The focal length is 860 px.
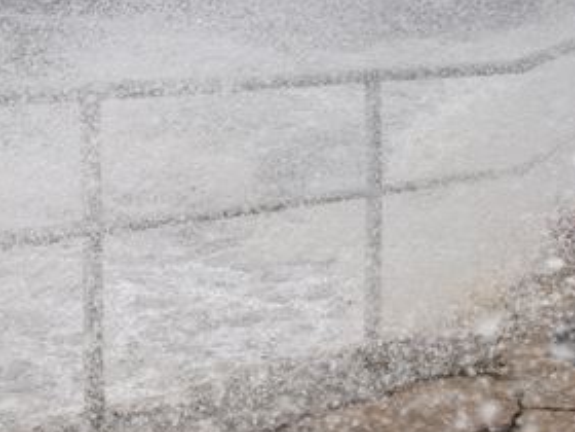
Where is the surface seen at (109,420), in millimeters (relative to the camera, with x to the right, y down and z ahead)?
(-512, 594, 2710)

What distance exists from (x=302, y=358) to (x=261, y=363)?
15cm

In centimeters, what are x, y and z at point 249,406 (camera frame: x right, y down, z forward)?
(-10, 57, 274)

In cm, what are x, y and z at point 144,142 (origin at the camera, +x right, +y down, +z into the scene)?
(-263, -141, 1656)

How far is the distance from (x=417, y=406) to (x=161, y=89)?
1.27 m

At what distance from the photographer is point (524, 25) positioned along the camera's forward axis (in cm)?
3168

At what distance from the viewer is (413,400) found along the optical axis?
2744 mm

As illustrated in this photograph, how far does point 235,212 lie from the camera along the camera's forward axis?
300 centimetres

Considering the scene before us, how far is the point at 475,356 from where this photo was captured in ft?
9.85

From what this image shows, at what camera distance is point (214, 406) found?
275 cm

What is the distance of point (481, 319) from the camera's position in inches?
133

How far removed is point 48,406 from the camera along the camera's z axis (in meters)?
5.60

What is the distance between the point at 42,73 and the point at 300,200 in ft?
71.6

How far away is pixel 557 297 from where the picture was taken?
3601mm

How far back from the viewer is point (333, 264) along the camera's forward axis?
8.27 metres

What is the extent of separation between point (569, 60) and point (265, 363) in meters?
11.3

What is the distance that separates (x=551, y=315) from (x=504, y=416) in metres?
0.88
